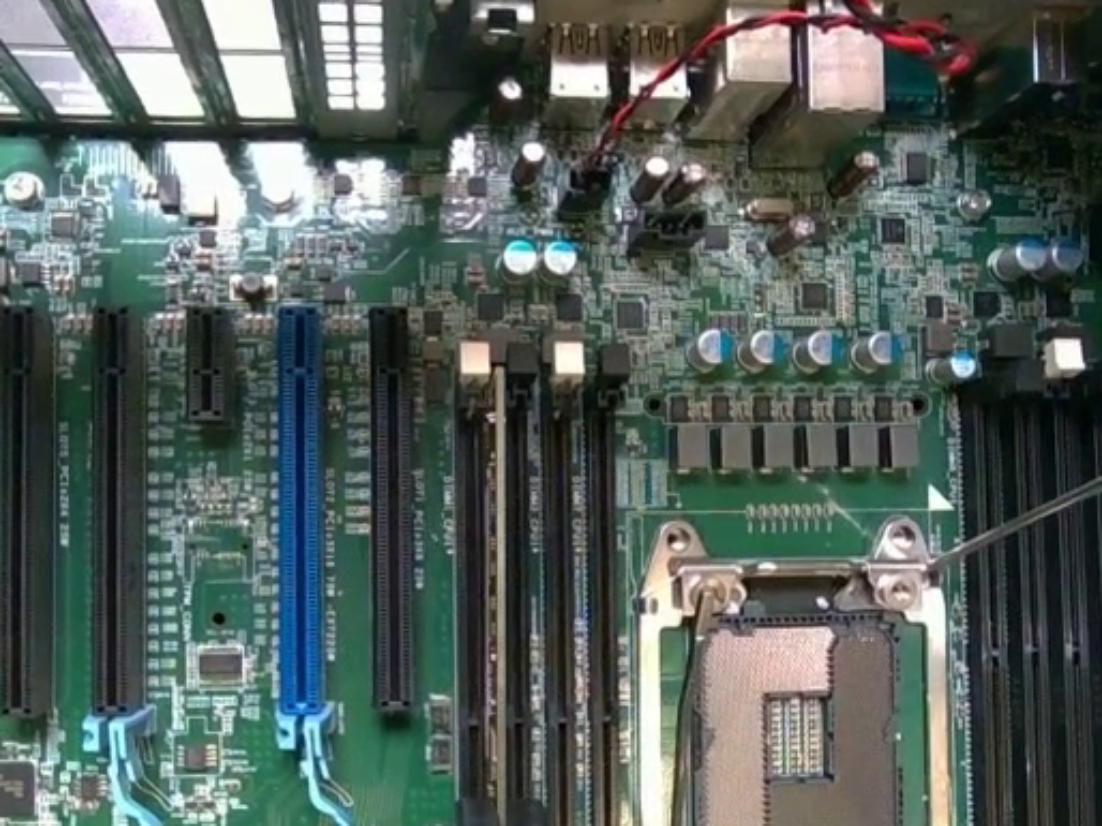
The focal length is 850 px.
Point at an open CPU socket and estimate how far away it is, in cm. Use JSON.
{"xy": [802, 726], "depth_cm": 20.1}
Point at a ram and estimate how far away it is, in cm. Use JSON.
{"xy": [496, 672], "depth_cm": 19.4}
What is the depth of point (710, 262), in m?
0.205
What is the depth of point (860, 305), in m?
0.207
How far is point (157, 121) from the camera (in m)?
0.192
